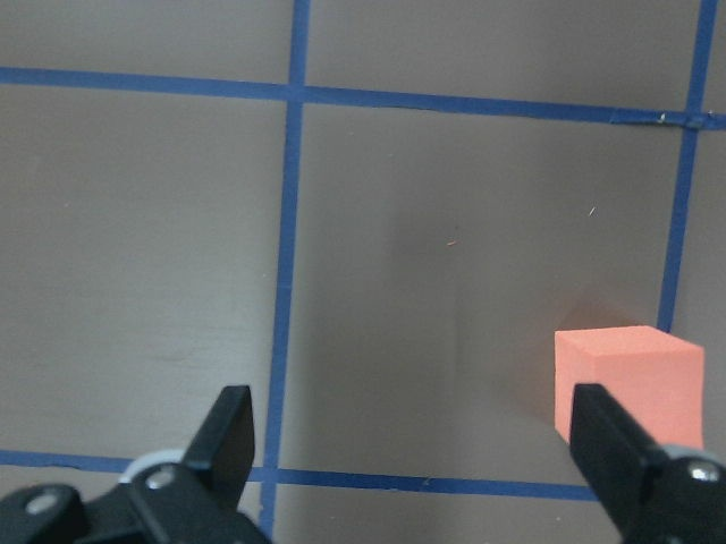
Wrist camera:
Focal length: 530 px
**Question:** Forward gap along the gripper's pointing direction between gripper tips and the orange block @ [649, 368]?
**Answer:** 11.5 centimeters along the approach axis.

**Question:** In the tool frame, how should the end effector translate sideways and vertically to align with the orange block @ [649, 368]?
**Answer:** Shift 13.1 centimeters right and 3.7 centimeters down.

